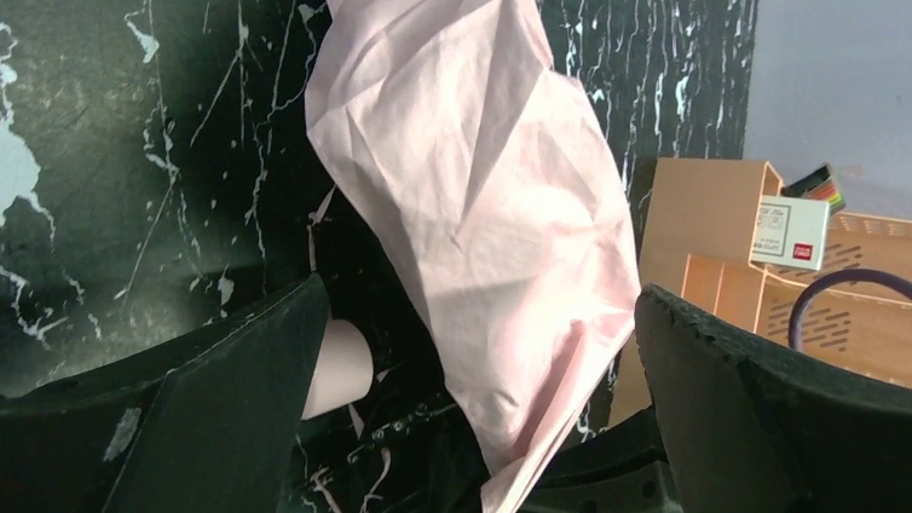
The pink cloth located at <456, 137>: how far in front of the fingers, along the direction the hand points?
3.9 cm
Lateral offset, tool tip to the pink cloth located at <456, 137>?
Left: 0.6 cm
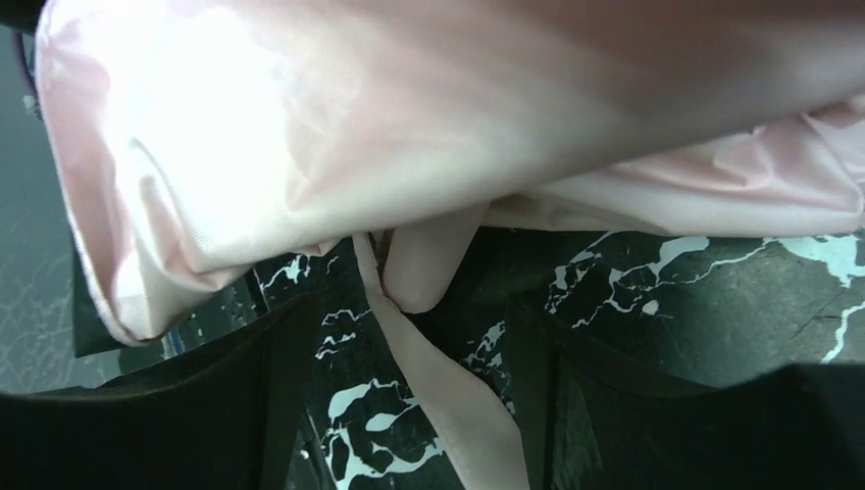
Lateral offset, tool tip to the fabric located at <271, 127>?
Left: 2.7 cm
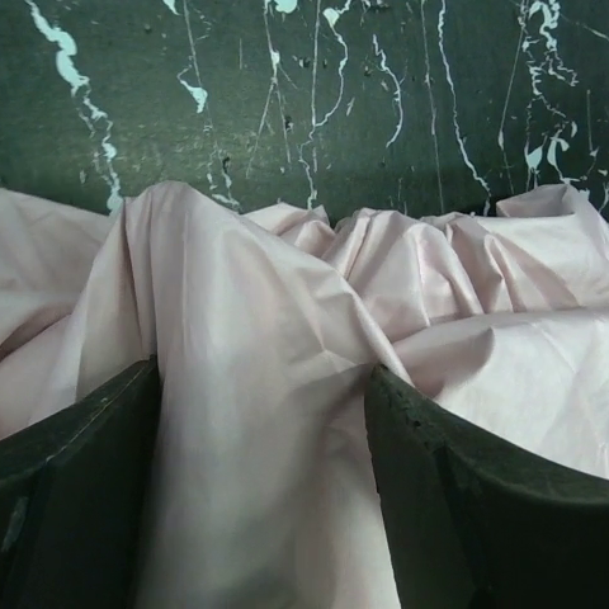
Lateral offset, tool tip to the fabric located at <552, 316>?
Right: 8.1 cm
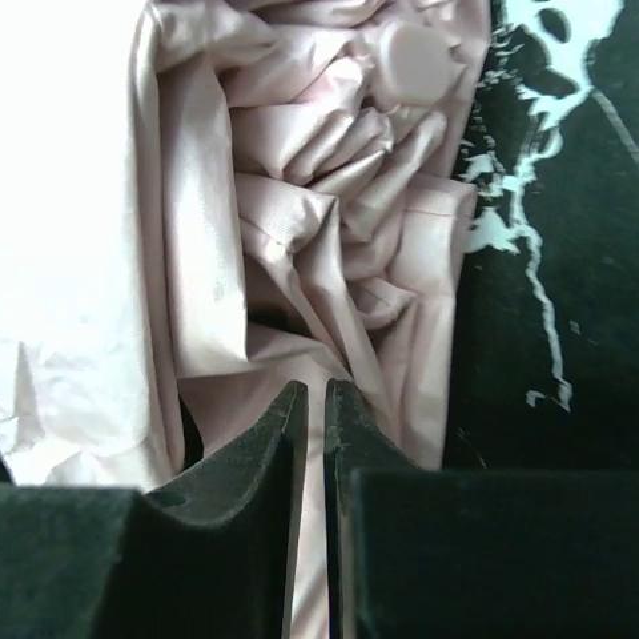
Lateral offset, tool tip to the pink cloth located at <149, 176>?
Left: 2.7 cm
